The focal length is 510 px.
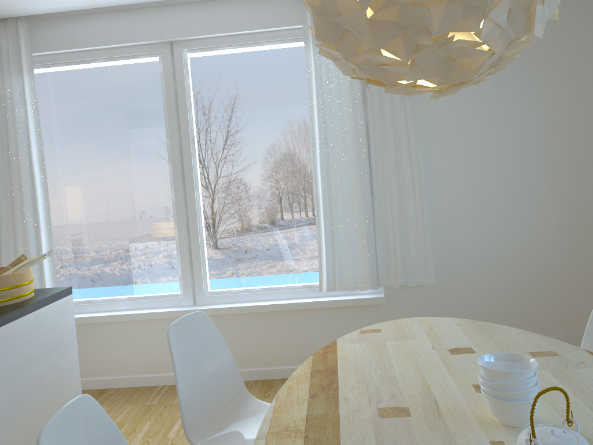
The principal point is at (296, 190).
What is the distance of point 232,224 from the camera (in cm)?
373

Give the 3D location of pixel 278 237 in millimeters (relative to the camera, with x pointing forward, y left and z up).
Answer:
(3714, 132, -341)

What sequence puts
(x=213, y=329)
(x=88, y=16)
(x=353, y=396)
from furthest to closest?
(x=88, y=16) > (x=213, y=329) > (x=353, y=396)

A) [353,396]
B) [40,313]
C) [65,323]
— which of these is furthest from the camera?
[65,323]

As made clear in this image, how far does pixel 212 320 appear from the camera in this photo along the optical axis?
12.0ft

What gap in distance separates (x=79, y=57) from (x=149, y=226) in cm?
133

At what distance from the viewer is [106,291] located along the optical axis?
12.5 feet

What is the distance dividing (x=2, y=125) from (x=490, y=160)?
11.3ft

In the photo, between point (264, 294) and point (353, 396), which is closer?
point (353, 396)

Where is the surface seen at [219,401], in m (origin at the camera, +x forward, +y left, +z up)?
(2.08, 0.31, -0.86)

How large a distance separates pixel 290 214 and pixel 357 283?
68 centimetres

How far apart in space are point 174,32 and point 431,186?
2.11 metres

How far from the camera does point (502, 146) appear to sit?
3.50 meters

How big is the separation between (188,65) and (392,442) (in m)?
3.04

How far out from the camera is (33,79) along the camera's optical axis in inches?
145

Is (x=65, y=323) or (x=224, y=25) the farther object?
(x=224, y=25)

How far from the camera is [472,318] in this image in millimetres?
3547

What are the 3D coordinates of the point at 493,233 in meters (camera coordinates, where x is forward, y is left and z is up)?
(3.52, -1.35, -0.30)

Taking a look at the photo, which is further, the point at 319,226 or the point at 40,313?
the point at 319,226

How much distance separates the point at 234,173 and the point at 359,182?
918 millimetres

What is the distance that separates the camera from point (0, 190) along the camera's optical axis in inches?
143

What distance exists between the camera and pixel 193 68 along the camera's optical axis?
3718 mm

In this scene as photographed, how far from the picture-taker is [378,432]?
1.36 meters
